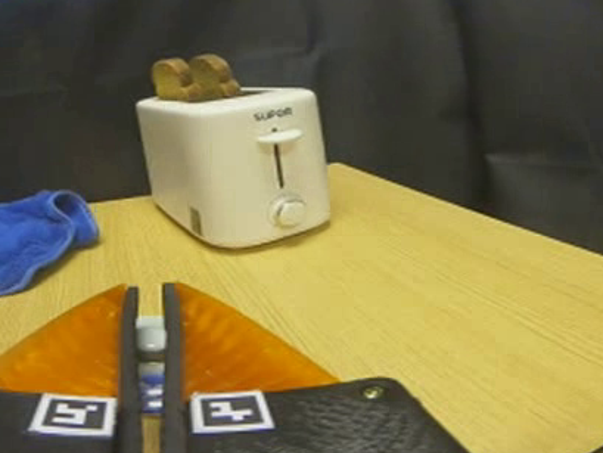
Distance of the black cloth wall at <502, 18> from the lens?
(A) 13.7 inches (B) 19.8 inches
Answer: B
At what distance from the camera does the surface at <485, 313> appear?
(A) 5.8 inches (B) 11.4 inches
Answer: B
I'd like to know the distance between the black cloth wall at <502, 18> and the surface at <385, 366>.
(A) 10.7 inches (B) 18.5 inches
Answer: B
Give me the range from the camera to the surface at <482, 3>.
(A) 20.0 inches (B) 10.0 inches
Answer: A
